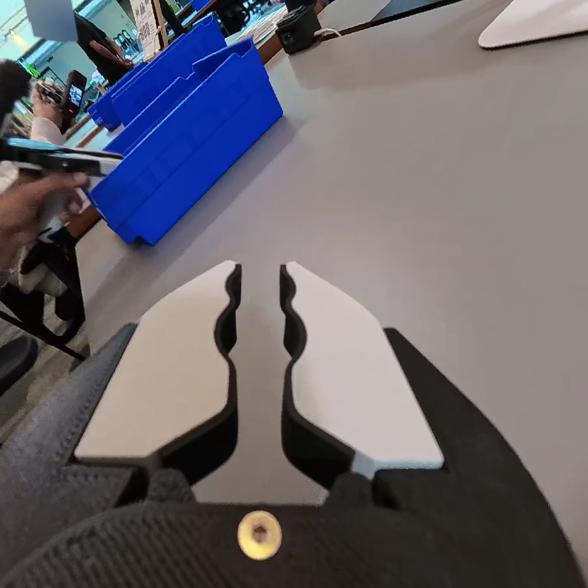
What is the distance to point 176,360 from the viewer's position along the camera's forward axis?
83mm

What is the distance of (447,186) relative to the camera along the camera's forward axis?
0.255 metres

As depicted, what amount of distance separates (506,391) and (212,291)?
13.2cm

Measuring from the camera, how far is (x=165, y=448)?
64 millimetres

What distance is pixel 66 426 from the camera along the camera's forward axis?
0.066 m

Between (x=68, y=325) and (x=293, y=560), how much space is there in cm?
151.2

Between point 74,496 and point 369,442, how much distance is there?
5.1cm

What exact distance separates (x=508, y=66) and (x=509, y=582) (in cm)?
36.4

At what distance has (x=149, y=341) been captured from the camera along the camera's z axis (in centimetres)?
8.7

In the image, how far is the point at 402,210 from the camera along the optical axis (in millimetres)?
263

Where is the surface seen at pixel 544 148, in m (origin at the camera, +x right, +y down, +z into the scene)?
(0.149, -0.089, 0.232)

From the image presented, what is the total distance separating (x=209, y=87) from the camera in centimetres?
42.2

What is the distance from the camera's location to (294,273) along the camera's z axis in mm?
121

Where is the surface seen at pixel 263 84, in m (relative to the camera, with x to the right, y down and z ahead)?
(-0.044, -0.277, 0.468)

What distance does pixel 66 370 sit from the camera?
1916mm

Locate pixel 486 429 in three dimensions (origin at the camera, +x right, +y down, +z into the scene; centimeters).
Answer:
(3.7, 2.6, 7.5)
